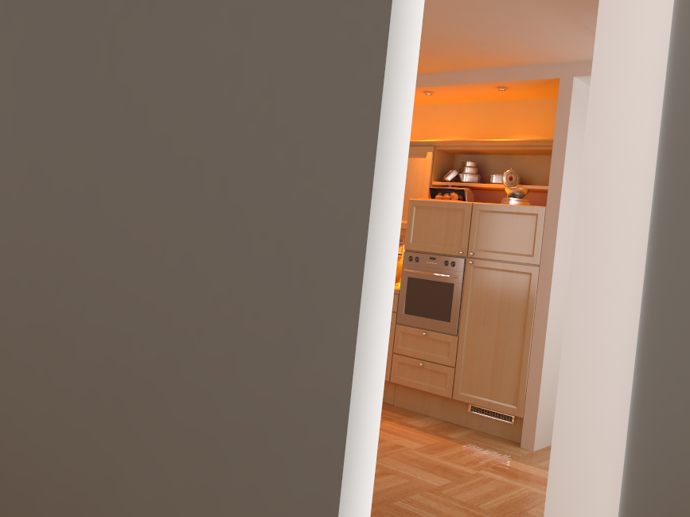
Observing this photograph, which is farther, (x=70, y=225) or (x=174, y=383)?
(x=70, y=225)

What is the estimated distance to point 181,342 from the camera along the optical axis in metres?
1.70

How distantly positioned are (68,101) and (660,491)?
2444mm

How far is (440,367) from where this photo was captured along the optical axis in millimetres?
5414

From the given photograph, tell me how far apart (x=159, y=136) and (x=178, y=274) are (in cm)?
37

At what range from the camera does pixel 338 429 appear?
4.47ft

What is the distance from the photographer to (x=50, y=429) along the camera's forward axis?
2104 millimetres

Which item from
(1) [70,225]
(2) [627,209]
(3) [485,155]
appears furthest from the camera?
(3) [485,155]

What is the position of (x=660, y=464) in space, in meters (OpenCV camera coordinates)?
(1.15, 0.75, 2.56)

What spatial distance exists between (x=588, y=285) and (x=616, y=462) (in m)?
0.58

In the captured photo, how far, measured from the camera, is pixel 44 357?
2152 mm

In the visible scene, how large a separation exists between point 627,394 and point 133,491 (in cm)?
153

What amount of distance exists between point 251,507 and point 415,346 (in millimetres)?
4151

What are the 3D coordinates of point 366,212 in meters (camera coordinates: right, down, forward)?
(0.04, -0.09, 1.34)

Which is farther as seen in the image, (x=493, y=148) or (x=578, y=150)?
(x=493, y=148)

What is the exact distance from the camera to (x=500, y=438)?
5.13m

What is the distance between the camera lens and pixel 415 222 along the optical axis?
18.5 feet

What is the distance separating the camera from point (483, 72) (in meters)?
5.26

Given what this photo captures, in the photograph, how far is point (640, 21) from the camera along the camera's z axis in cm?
228

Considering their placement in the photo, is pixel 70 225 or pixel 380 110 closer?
pixel 380 110

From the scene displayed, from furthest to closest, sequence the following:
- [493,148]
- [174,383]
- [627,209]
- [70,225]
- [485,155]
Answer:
1. [485,155]
2. [493,148]
3. [627,209]
4. [70,225]
5. [174,383]

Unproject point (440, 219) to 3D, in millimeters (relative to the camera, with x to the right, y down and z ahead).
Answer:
(745, -308, 5480)

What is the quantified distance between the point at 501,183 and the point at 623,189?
329 centimetres
